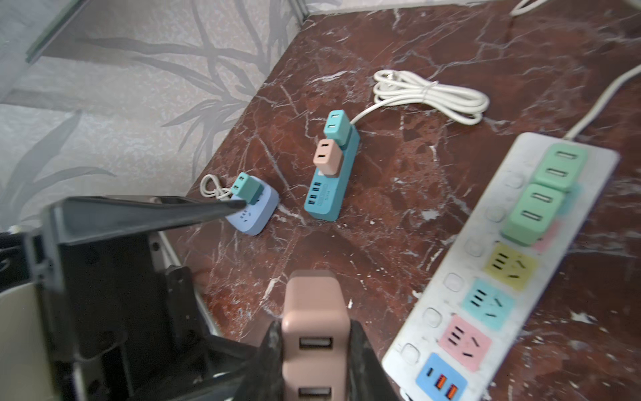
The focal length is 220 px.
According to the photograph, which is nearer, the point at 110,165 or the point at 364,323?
the point at 364,323

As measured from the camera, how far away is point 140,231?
0.104 metres

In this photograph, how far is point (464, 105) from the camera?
1.026 feet

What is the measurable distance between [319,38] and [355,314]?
61.8 cm

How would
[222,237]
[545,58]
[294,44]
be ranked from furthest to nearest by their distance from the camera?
1. [294,44]
2. [222,237]
3. [545,58]

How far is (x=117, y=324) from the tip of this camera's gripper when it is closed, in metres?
0.102

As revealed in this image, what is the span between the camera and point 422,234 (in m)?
0.303

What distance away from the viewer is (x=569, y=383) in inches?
7.90

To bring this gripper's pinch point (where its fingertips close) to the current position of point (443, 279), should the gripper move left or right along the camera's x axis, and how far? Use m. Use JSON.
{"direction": "right", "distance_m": 0.145}

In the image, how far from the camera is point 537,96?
0.299 meters

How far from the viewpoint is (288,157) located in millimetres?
482

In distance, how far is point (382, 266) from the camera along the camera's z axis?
12.27 inches

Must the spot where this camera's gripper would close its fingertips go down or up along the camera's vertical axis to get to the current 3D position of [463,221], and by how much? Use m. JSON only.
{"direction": "up", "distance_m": 0.027}

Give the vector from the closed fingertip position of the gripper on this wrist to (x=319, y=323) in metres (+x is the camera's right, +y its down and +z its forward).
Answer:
(0.004, -0.010, -0.014)

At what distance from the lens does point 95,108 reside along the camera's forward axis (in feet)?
1.647

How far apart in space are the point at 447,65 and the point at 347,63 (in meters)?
0.210

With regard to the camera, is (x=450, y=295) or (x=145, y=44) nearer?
(x=450, y=295)

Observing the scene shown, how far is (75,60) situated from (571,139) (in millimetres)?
820

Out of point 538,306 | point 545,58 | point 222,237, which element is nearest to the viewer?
point 538,306

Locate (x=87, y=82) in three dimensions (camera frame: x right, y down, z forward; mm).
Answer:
(-475, -237, 478)

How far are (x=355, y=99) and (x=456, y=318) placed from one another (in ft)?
1.257

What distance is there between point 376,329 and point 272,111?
501 mm

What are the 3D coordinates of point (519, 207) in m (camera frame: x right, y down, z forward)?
(0.187, 0.004, 0.203)

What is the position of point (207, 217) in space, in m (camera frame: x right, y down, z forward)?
(-0.049, 0.007, 0.106)

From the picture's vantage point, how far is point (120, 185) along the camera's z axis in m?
0.585

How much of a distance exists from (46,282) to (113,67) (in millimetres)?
585

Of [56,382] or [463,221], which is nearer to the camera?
[56,382]
